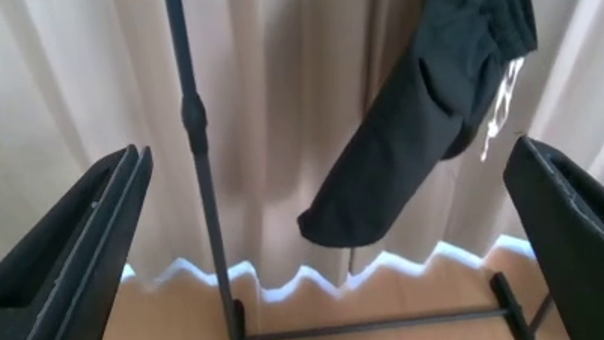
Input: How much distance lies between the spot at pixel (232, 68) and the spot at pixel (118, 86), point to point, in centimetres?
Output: 24.6 cm
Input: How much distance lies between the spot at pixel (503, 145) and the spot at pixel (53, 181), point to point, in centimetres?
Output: 111.7 cm
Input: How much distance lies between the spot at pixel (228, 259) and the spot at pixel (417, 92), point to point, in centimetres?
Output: 99.2 cm
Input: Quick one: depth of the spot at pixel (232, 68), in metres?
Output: 1.007 m
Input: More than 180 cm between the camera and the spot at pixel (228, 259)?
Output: No
